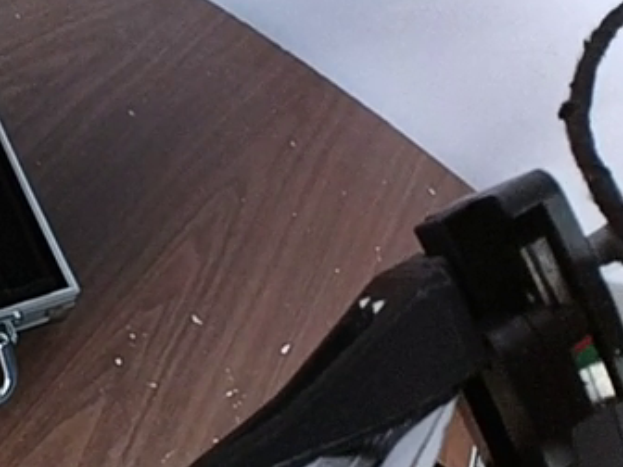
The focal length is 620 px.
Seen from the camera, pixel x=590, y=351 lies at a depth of 11.3 centimeters.
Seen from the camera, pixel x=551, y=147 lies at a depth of 71.2 centimeters.
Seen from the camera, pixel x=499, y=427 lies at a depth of 14.6 centimeters.
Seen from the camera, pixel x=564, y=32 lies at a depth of 63.5 centimeters.
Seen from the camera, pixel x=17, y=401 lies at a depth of 31.0 centimeters.
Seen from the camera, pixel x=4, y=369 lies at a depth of 30.0 centimeters.
